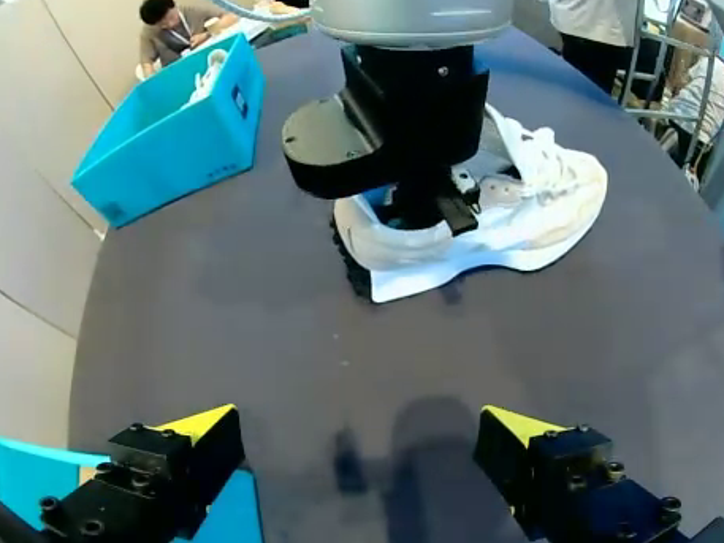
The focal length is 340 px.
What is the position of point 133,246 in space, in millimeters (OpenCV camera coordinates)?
(-371, -45, 455)

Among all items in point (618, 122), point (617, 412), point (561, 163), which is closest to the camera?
point (617, 412)

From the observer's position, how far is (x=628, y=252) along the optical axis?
28.1cm

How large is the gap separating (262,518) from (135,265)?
400 millimetres

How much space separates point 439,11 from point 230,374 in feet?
1.091

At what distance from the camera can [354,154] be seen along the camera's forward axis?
0.543ft

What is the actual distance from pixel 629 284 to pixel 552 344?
11.9cm

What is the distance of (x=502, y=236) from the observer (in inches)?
10.36

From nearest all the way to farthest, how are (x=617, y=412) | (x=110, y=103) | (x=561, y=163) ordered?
(x=617, y=412) < (x=561, y=163) < (x=110, y=103)

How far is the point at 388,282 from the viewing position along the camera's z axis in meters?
0.298

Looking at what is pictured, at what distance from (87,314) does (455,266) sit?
0.544m

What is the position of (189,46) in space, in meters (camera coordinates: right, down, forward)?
(-1.031, -1.369, 1.485)

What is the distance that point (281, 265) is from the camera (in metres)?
0.363

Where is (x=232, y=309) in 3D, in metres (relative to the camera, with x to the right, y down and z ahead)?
(-0.142, 0.041, 0.346)

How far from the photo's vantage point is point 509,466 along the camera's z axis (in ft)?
0.254

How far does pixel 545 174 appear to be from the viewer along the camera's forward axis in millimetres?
239

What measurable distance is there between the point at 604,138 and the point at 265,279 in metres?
0.510

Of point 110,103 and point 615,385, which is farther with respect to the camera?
point 110,103

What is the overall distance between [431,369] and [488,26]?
0.250 metres

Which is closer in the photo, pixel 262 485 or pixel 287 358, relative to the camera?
pixel 262 485

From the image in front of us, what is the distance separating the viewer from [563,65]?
49.8 cm

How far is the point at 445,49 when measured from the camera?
12.7 centimetres

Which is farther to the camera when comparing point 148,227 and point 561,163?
point 148,227
